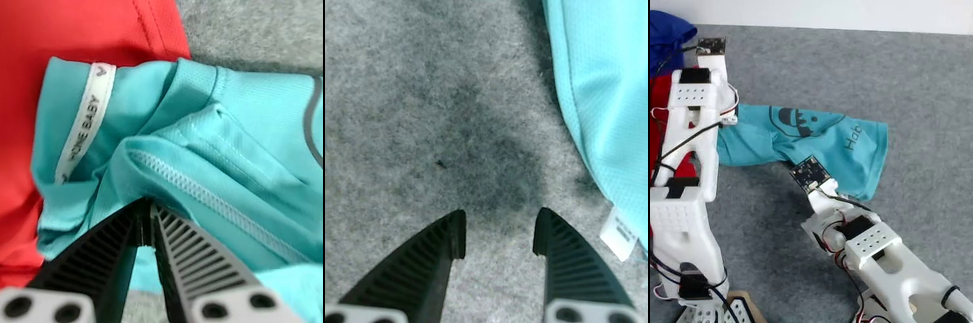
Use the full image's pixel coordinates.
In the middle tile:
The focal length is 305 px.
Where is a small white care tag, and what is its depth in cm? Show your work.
Position in the image: (617, 233)
Opposite edges: (606, 221), (632, 250)
Span in the image = sqrt((632 - 606)^2 + (250 - 221)^2) = 39 px
Physical span ≈ 1.7 cm
Depth = focal length * physical span / span in the image = 305 * 1.7 / 39 = 13.3 cm
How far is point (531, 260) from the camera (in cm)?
13.5
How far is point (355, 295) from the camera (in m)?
0.078
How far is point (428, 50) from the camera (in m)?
0.134
